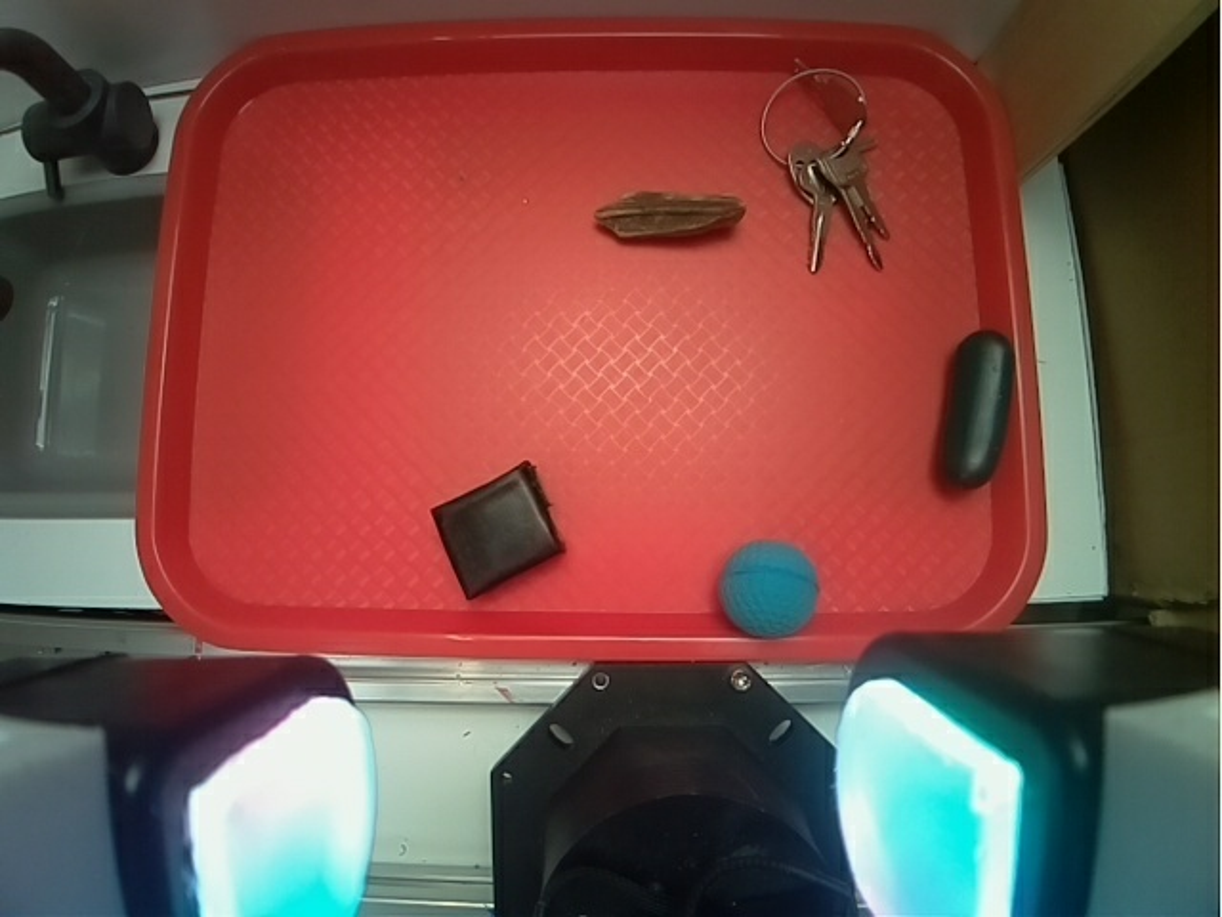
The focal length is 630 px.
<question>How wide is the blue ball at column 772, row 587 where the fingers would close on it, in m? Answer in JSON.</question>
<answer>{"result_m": 0.041}</answer>
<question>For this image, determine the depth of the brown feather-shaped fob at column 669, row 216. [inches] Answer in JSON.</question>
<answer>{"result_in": 11.7}</answer>
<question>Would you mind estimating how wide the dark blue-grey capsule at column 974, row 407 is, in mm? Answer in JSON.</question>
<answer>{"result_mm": 27}</answer>
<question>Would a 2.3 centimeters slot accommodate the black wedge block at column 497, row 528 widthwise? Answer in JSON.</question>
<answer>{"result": false}</answer>
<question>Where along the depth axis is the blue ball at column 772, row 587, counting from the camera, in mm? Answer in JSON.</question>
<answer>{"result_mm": 259}</answer>
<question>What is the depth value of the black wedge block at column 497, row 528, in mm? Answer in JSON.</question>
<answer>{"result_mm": 278}</answer>
